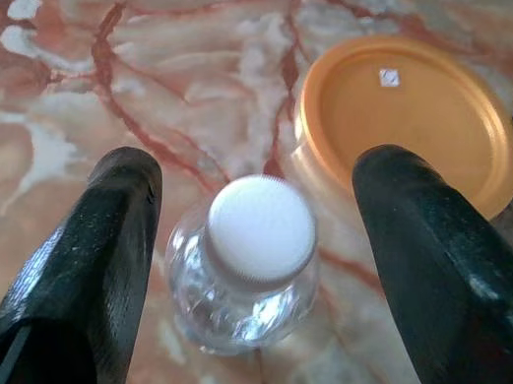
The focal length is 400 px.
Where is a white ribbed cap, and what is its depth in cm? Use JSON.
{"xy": [262, 225], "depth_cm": 10.4}
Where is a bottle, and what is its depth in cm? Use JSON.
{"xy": [240, 257], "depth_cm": 10.3}
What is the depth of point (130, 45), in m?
0.307
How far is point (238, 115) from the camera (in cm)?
28.8
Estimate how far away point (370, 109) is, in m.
0.243
